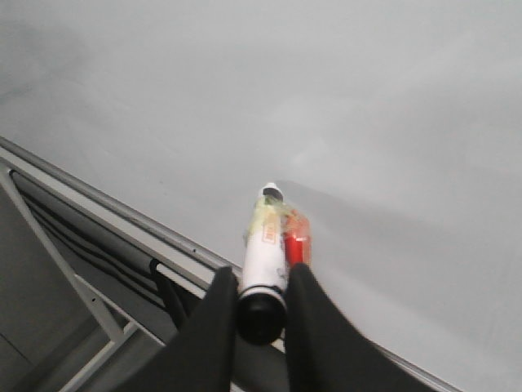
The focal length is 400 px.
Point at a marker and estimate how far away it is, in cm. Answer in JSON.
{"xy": [262, 308], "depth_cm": 9.9}
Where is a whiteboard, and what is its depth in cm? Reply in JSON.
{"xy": [378, 108], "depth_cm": 18.0}
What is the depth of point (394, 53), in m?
0.161
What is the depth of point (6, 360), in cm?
105.4
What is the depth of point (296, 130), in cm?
21.6
